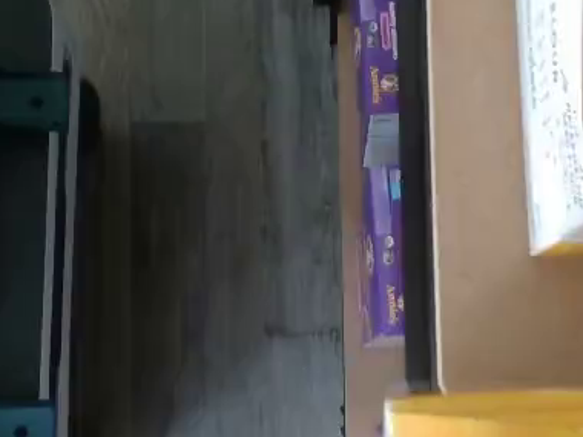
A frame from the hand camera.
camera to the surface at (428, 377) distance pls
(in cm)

Approx. 30.4 cm.

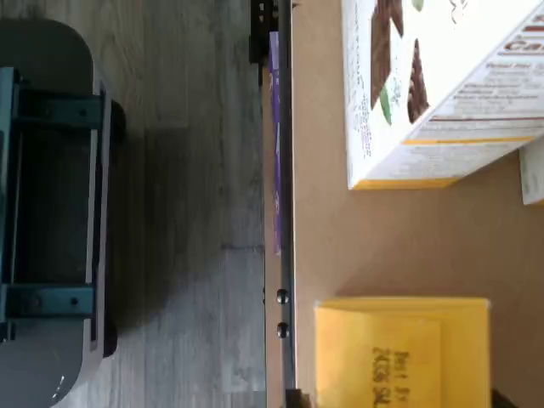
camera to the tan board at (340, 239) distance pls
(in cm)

Approx. 27.1 cm.

